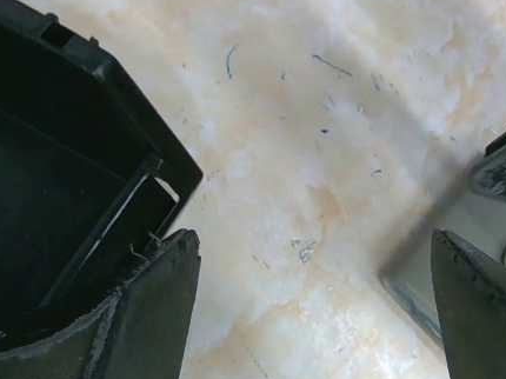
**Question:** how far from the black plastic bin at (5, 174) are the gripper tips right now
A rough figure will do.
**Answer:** 0.14 m

